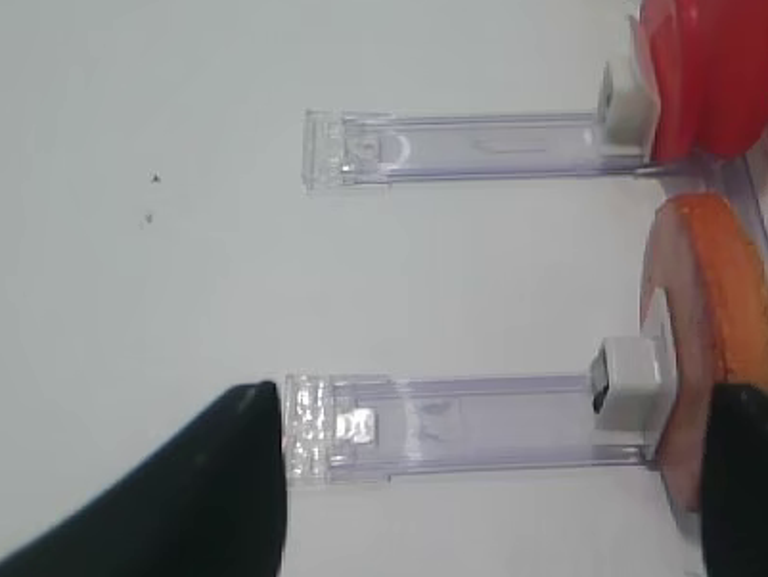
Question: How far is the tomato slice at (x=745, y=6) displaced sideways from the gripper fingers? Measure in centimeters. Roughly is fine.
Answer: From here, 10 centimeters right.

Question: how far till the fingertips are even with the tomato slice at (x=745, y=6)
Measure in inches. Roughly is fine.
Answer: Close to 10 inches.

